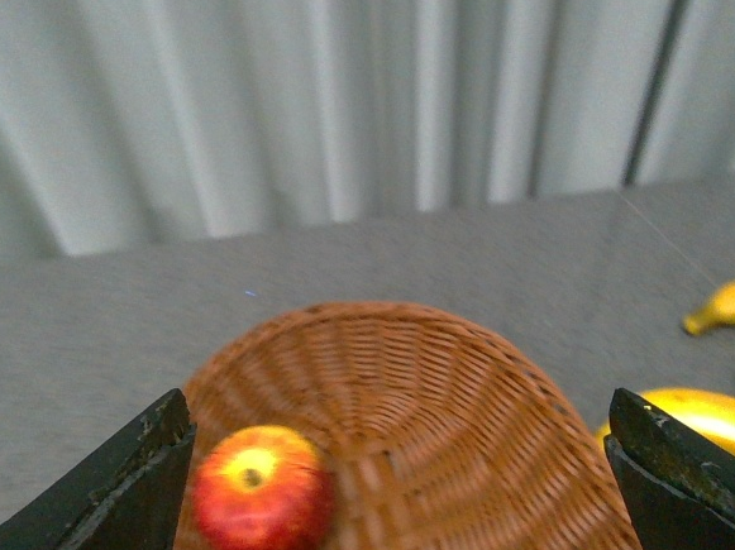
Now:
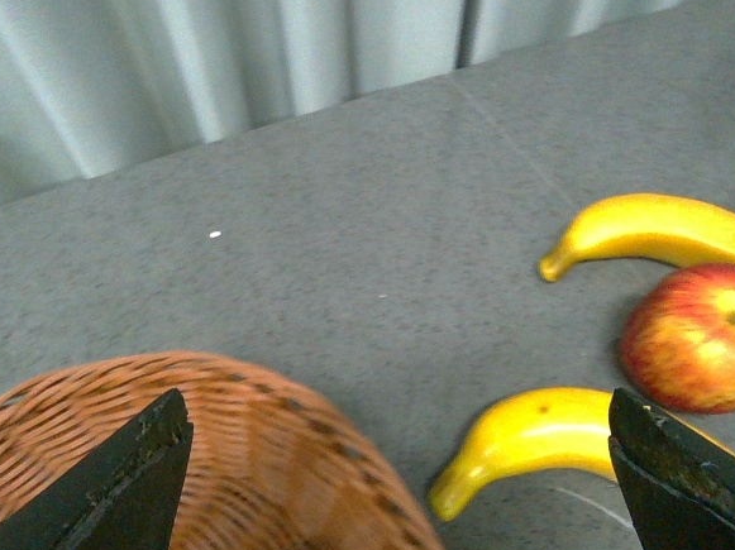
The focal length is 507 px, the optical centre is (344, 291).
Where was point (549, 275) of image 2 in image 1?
[692, 328]
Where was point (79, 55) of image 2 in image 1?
[357, 140]
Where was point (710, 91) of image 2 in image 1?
out of view
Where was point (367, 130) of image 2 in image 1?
[544, 218]
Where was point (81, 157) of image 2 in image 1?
[334, 207]
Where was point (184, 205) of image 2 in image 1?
[401, 247]
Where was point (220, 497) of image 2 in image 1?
[420, 413]
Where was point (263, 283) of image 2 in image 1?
[457, 300]
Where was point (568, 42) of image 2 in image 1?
[727, 177]
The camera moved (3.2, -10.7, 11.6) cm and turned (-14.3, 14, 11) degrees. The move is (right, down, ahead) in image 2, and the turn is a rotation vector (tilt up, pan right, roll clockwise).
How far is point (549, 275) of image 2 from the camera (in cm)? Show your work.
Same point in image 1: (692, 328)
Lens distortion: small
With the camera's turn undone = (692, 328) rotated by (14.3, -14, -11) degrees = (529, 154)
Parallax in y = 154 − 275 = -121 px
Pixels from centre = 154 − 291 = -137 px
Depth = (focal length × move down − pixels from centre × move ahead) ÷ parallax = (507 × (-10.7) − (-137) × 11.6) ÷ (-121) = (-5424.9 − (-1589.2)) ÷ (-121) = -3835.7 ÷ (-121) = 31.7 cm
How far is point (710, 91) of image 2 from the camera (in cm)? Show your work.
Same point in image 1: out of view, so can't triangulate
Depth by eye ≈ 43.7 cm
